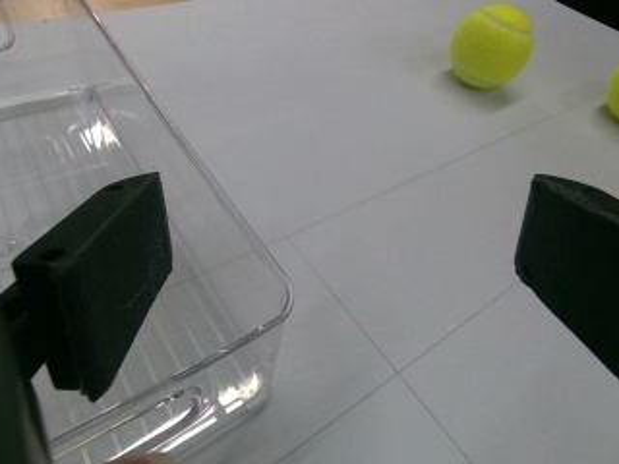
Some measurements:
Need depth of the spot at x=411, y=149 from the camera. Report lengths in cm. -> 30.1 centimetres.
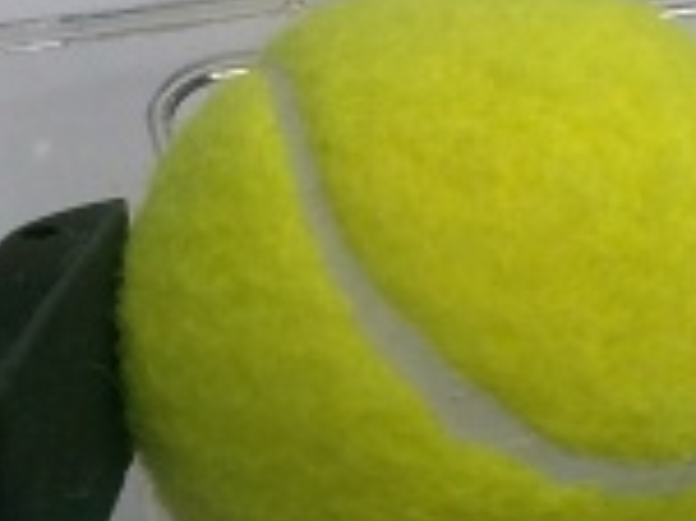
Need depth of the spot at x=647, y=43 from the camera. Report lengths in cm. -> 7.2 centimetres.
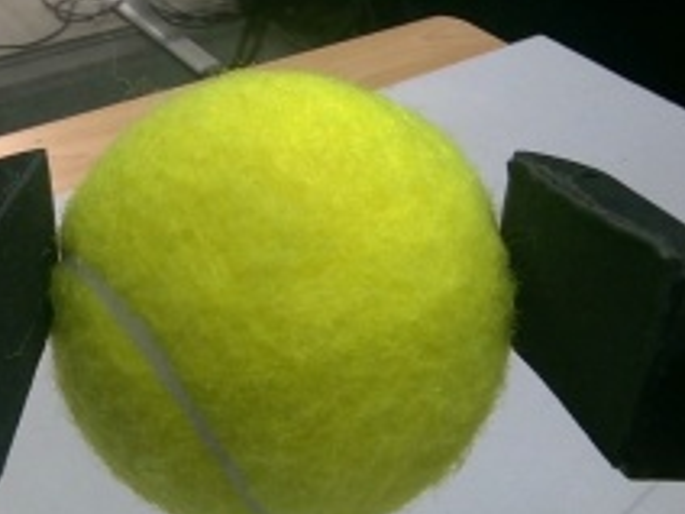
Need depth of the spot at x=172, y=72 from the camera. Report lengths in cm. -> 184.3 centimetres.
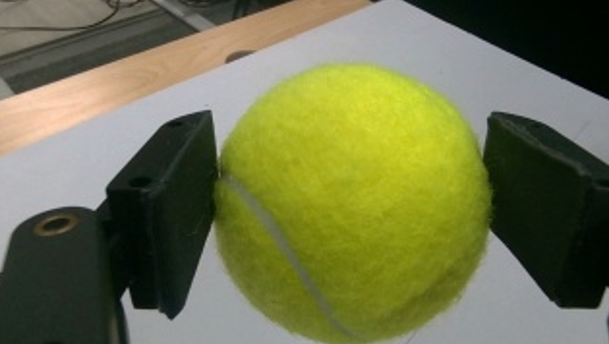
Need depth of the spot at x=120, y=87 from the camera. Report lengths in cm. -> 43.0 centimetres.
